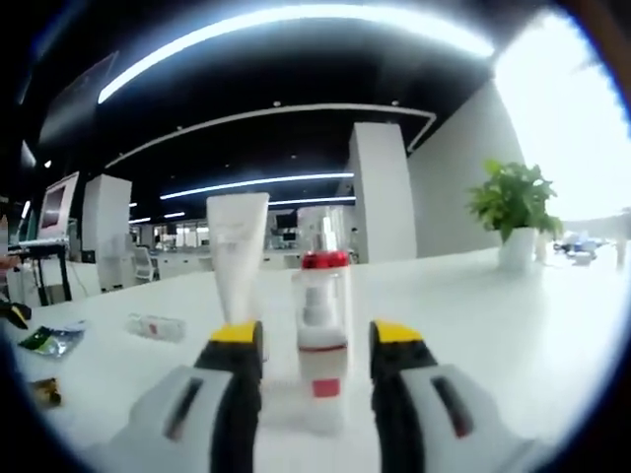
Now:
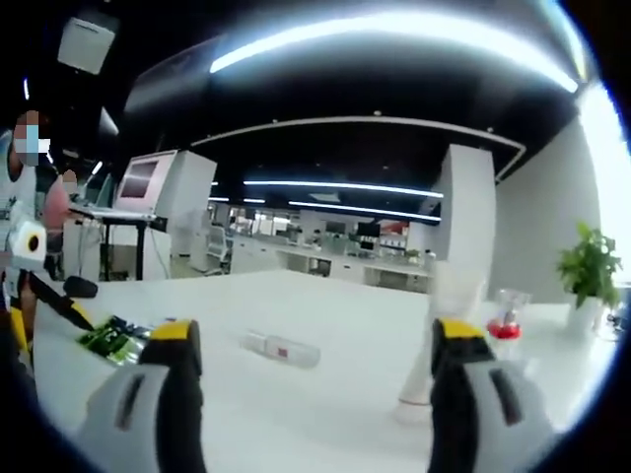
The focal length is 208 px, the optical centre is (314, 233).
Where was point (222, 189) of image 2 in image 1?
[142, 210]
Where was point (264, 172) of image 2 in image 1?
[178, 183]
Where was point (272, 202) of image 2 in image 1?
[192, 213]
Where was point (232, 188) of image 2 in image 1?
[151, 206]
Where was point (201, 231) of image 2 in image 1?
[126, 255]
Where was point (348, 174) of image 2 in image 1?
[259, 170]
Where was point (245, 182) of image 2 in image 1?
[161, 197]
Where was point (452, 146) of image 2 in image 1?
[356, 124]
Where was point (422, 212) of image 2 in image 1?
[339, 194]
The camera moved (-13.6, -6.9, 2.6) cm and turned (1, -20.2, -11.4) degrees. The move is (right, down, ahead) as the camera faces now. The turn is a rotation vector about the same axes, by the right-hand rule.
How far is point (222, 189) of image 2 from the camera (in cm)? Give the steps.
Same point in image 1: (142, 210)
Lens distortion: too large to triangulate
Estimated depth ≈ 501.3 cm
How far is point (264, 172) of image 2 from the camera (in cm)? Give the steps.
Same point in image 1: (178, 183)
Lens distortion: too large to triangulate
Estimated depth ≈ 481.9 cm
